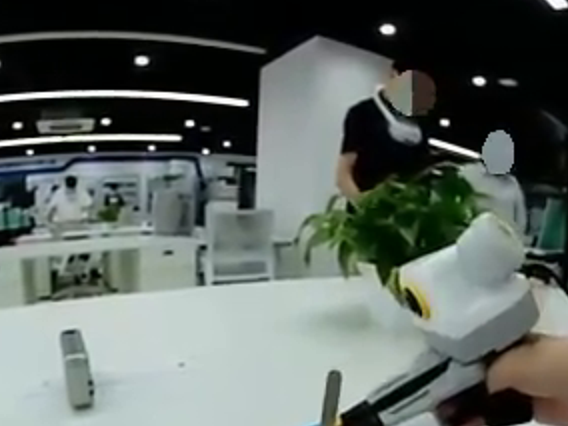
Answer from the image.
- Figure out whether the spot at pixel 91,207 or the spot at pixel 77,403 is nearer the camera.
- The spot at pixel 77,403
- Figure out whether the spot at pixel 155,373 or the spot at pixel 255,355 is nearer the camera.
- The spot at pixel 155,373
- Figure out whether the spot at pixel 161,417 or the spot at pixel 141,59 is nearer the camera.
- The spot at pixel 161,417
